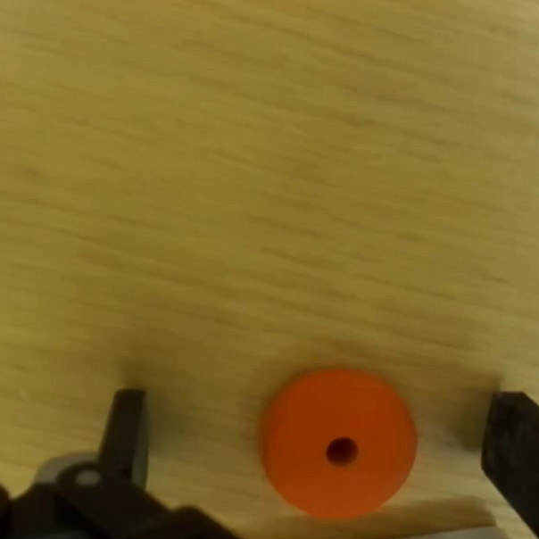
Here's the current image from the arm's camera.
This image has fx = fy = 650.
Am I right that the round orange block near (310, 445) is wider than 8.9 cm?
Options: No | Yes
No
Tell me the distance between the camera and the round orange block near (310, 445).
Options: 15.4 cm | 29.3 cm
15.4 cm
